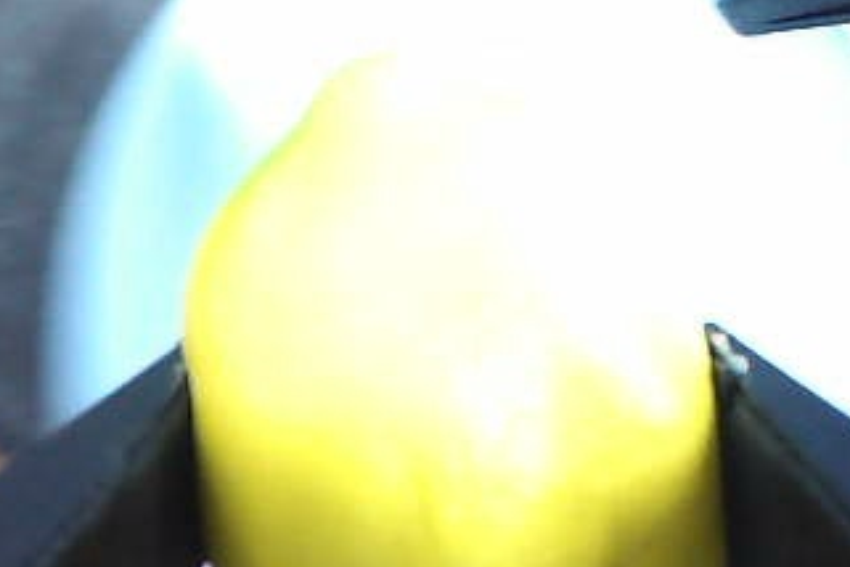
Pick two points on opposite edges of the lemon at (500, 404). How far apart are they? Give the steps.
Actual size ≈ 4.7 cm
Edge pixels: (194, 418), (712, 396)
Size in pixels = sqrt((712 - 194)^2 + (418 - 396)^2) = 518 px
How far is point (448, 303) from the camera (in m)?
0.101
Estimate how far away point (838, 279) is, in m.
0.340
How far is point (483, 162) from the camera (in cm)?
11.0
